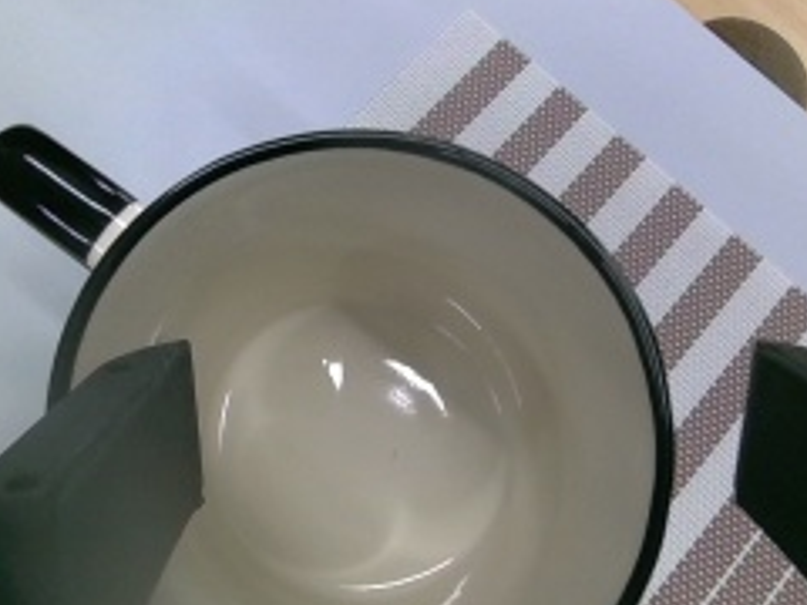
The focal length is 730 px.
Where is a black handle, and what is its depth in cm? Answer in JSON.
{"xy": [31, 176], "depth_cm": 11.9}
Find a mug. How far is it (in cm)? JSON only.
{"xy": [331, 532], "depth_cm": 18.0}
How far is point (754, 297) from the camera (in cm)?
21.1
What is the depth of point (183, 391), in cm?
9.1
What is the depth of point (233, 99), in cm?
21.2
